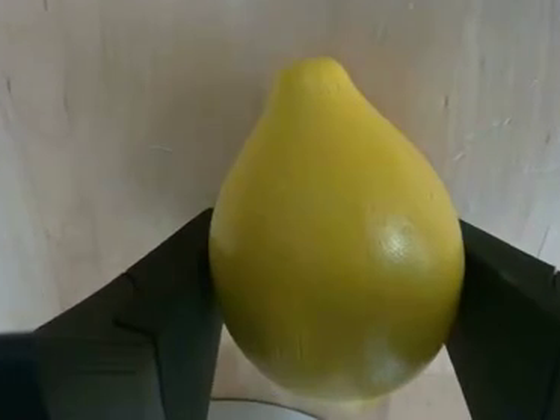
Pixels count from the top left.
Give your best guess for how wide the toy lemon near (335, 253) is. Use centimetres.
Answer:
4.7 cm.
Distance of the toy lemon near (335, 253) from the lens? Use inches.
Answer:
2.9 in.
